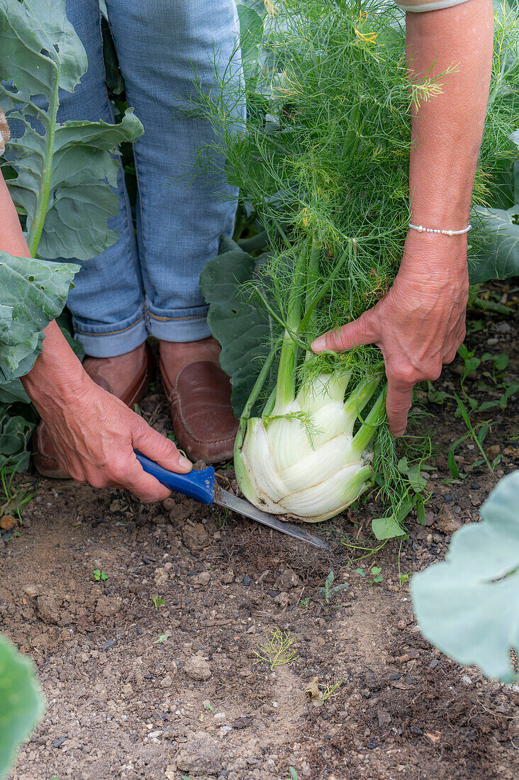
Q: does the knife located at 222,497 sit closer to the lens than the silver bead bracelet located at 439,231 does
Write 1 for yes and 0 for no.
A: 0
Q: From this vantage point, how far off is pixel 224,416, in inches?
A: Close to 43.6 in.
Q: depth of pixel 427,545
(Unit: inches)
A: Maybe 37.3 in.
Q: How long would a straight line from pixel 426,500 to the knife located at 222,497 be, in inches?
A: They're about 8.2 in apart.
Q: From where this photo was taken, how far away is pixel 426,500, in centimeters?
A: About 96.9 cm.
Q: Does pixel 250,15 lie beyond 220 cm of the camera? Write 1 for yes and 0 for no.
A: 0
